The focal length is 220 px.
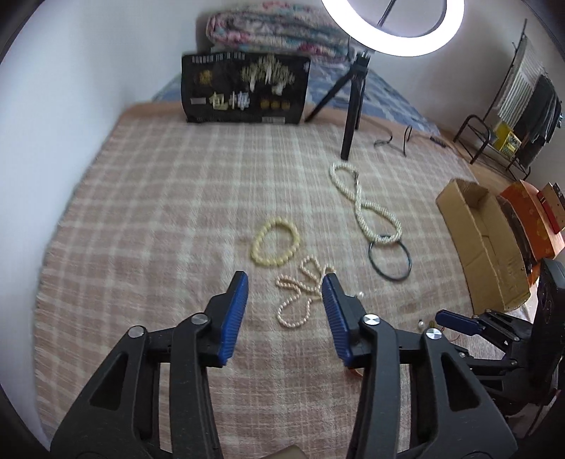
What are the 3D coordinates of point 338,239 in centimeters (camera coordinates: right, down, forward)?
(7.1, 2.2, 26.9)

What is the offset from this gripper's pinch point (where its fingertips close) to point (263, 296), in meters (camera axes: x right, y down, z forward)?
(-0.019, 0.041, 0.085)

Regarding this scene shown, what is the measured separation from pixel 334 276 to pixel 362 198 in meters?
0.24

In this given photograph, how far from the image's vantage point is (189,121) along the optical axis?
376 millimetres

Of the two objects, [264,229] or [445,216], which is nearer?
[264,229]

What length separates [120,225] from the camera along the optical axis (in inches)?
8.91

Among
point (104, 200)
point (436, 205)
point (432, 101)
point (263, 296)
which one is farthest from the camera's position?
point (432, 101)

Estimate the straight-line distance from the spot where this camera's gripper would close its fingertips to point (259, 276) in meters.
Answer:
0.10

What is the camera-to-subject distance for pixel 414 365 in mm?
60

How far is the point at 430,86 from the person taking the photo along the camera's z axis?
127.9 centimetres

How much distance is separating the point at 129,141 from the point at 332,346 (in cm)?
46.9

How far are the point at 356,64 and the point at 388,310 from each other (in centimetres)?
38.3

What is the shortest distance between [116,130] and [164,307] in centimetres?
40.0

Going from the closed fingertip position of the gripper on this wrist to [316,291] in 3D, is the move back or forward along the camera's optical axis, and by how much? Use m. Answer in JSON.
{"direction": "forward", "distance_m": 0.095}

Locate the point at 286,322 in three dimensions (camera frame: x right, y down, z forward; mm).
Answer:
(3, 100, 200)

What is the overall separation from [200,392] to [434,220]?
40.7cm

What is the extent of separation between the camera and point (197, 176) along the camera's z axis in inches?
11.56

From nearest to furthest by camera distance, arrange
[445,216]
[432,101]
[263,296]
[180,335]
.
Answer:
[180,335], [263,296], [445,216], [432,101]

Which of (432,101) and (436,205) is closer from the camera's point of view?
(436,205)

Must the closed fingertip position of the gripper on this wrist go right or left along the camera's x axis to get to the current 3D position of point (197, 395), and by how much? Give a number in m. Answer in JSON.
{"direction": "left", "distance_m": 0.023}

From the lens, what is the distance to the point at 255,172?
1.037ft

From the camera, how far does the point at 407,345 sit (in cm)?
6.4

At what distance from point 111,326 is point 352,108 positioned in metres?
0.47

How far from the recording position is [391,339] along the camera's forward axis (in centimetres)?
6.3

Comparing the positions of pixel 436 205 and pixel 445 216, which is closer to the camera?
pixel 445 216

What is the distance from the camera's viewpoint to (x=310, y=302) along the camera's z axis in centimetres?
21.8

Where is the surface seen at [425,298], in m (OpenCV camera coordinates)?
(0.192, 0.102, 0.234)
